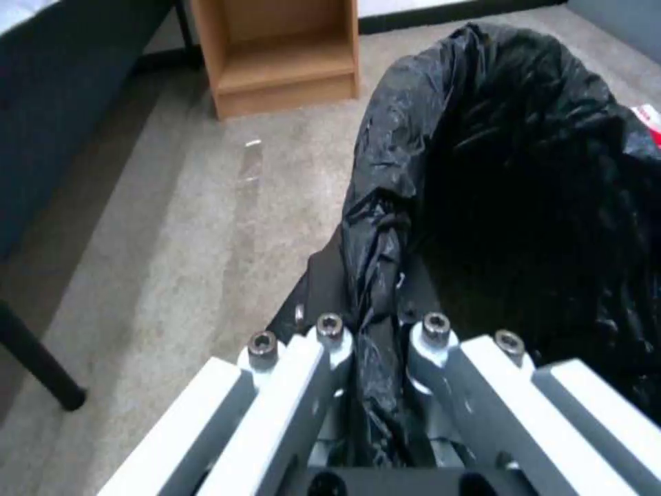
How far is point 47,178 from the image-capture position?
0.439 metres

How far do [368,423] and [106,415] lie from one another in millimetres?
517

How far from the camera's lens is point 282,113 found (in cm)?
93.8

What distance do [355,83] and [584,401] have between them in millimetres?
938

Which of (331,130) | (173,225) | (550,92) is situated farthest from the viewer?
(331,130)

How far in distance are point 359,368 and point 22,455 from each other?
573mm

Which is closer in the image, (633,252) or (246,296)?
(633,252)

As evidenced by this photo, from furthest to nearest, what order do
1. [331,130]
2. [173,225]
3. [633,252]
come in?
1. [331,130]
2. [173,225]
3. [633,252]

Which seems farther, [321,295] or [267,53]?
[267,53]

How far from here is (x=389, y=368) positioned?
0.295ft

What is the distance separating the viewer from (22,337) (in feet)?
1.327

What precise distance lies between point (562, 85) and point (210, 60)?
89.2 centimetres

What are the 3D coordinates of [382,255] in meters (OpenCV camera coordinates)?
(0.016, 0.001, 0.104)

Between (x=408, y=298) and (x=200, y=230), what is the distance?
0.645 meters

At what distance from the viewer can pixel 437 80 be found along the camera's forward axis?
136mm

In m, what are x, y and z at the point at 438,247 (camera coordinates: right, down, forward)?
(0.063, -0.001, 0.197)

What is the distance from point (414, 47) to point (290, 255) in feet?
2.697

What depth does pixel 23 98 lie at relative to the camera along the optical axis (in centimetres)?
40.4

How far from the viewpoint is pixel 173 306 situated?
1.864 ft

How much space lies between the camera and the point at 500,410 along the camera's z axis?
0.069m

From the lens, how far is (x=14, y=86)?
393mm

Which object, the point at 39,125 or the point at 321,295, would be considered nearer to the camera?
the point at 321,295

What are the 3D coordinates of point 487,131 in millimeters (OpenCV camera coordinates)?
(79, -45, 169)
